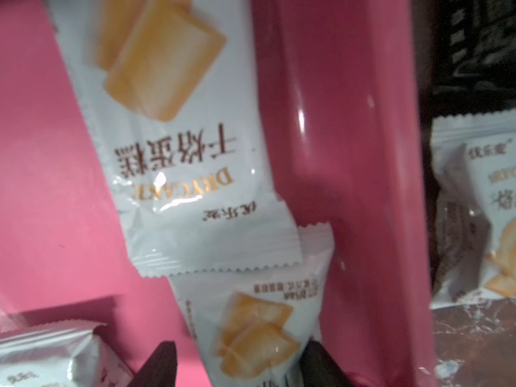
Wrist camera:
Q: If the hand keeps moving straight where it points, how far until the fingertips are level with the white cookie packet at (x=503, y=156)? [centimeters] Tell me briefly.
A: Approximately 3.1 cm.
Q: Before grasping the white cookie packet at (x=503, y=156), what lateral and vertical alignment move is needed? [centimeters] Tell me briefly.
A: Approximately 10.1 cm right and 6.5 cm up.
